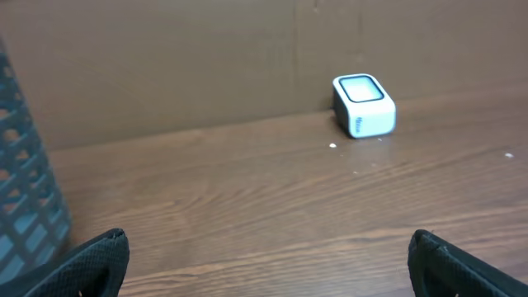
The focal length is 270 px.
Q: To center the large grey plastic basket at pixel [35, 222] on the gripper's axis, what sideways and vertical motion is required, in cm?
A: Left by 21.7 centimetres; down by 10.1 centimetres
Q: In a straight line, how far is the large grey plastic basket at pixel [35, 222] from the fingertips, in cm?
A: Approximately 27.0 centimetres
